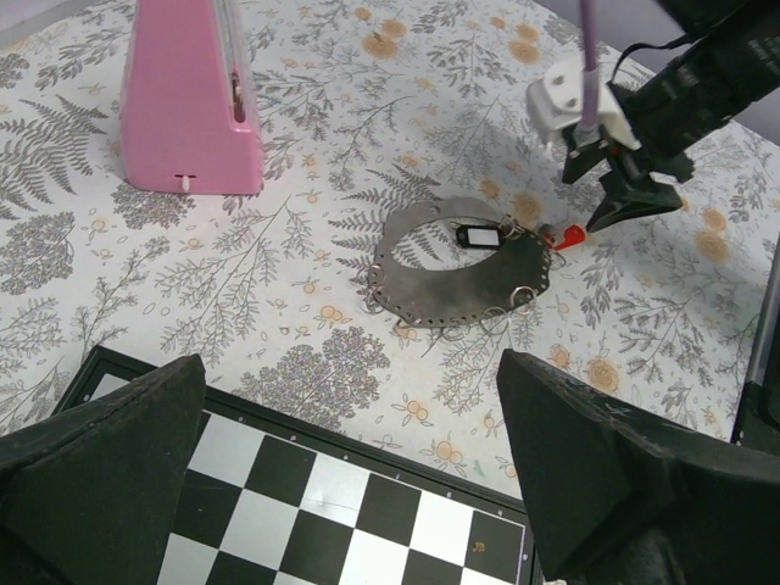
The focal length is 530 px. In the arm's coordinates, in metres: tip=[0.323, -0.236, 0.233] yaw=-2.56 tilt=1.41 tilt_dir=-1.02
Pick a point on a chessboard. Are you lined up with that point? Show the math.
Chessboard: pixel (311, 511)
Where the gripper would land if it went straight down: (291, 493)
Gap right in the image ≈ 0.013 m
Gap up in the image ≈ -0.010 m
Image right, in the arm's axes = (cos(yaw), sin(yaw)) = (cos(-2.56), sin(-2.56)) = (-0.836, -0.549)
Image up, in the arm's axes = (-sin(yaw), cos(yaw)) = (0.549, -0.836)
Move = gap right × image right + gap up × image up = 0.013 × (-0.836, -0.549) + (-0.010) × (0.549, -0.836) = (-0.016, 0.001) m
Target = tip + move = (0.323, -0.236) + (-0.016, 0.001) = (0.307, -0.235) m
Distance to move = √((-0.016)² + 0.001²) = 0.016 m
Lined up (within 0.02 m)? 0.016 < 0.02, so yes
